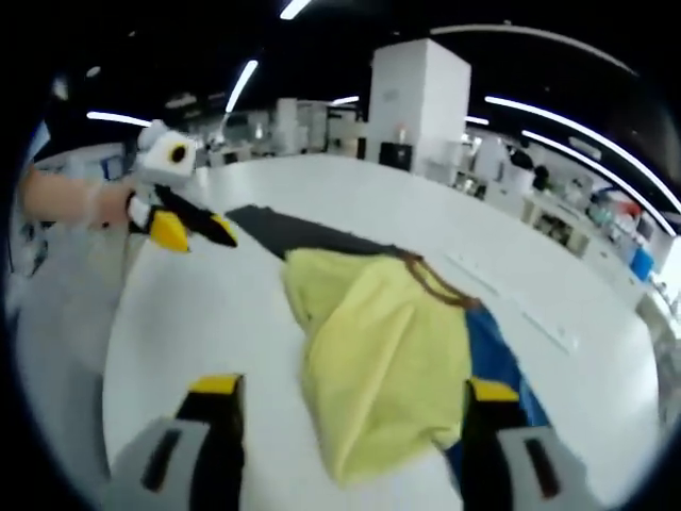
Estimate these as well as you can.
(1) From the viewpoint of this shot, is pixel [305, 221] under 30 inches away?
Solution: yes
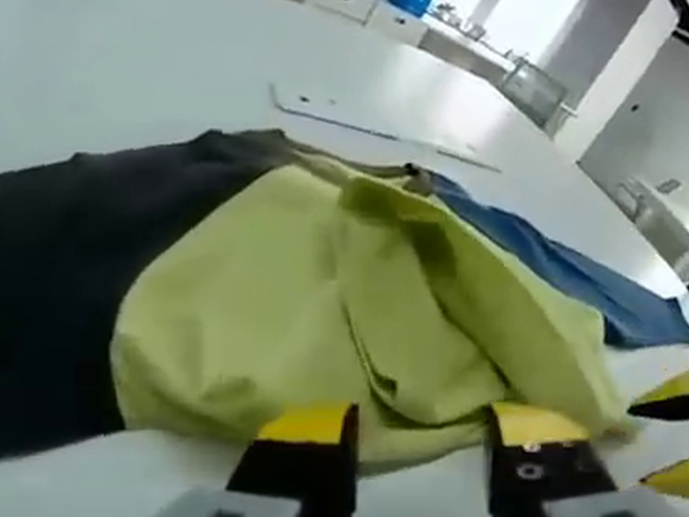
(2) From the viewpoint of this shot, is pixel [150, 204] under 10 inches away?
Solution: yes
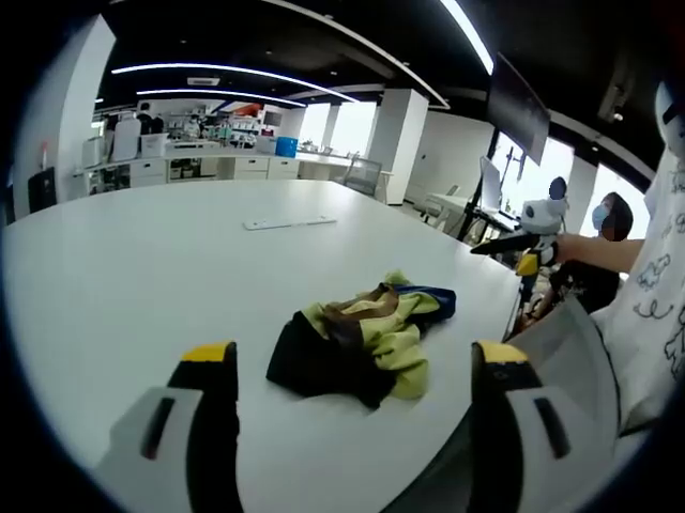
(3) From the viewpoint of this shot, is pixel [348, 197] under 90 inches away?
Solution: yes
